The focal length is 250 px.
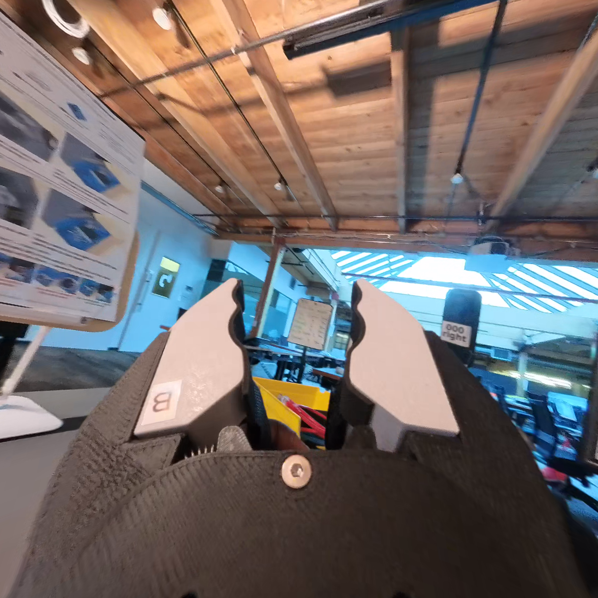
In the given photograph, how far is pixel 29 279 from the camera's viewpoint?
1.184 ft

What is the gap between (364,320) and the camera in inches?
3.74

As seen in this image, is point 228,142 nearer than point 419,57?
No

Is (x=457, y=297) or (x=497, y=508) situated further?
(x=457, y=297)

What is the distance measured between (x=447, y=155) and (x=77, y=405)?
150.69 inches

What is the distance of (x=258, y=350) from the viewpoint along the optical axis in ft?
10.13

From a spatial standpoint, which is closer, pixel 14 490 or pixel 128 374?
pixel 128 374

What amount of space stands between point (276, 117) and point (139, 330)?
14.391 feet

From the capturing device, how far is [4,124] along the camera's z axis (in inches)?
14.01

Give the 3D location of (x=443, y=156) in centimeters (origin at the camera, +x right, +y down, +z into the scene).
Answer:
(172.8, -170.2, 300.3)

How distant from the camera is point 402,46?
1.84 meters

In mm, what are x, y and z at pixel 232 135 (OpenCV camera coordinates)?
(-924, -2275, 3487)

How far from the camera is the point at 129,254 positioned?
505 millimetres

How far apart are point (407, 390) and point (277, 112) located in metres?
3.29

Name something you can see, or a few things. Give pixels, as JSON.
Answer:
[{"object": "yellow bin", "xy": [291, 393]}]

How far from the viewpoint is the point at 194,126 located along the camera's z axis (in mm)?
3167

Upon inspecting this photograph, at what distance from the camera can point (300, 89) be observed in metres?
2.63

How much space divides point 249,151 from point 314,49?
2069 millimetres
